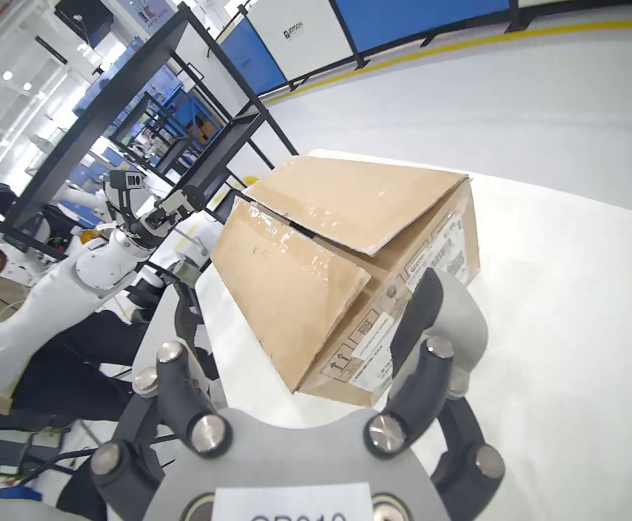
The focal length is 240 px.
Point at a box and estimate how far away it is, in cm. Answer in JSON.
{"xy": [321, 265], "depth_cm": 22.4}
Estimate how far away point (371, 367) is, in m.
0.24
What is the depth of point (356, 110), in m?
2.10
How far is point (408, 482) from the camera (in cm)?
4.8
